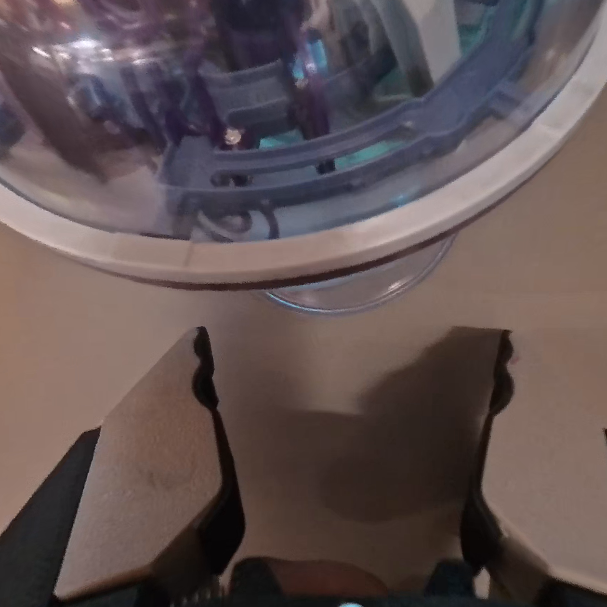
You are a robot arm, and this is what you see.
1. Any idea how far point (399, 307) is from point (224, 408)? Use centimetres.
8.5 cm.
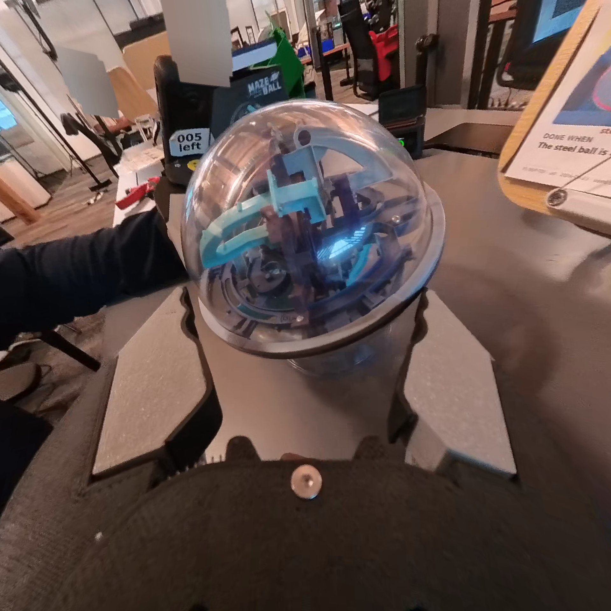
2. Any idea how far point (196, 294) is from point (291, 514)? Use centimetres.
32.0 cm.
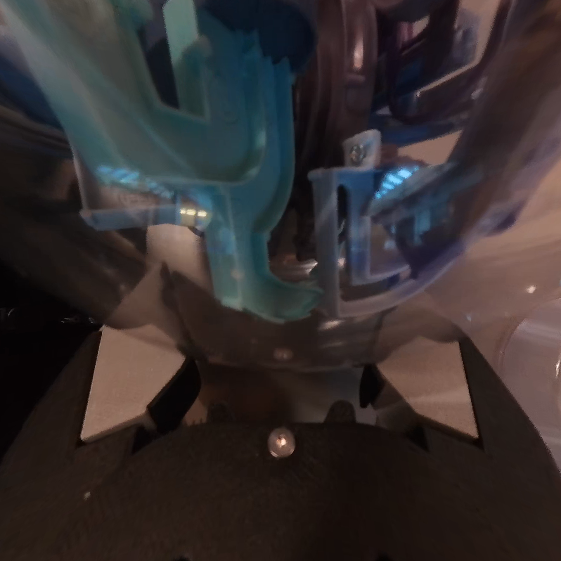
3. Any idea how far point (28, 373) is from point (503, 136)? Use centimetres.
32.0 cm.
